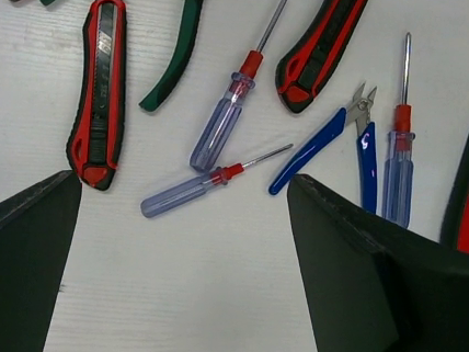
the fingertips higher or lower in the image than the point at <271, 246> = higher
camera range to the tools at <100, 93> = 31.7cm
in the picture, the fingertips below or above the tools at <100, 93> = below
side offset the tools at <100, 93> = 6.9cm to the left
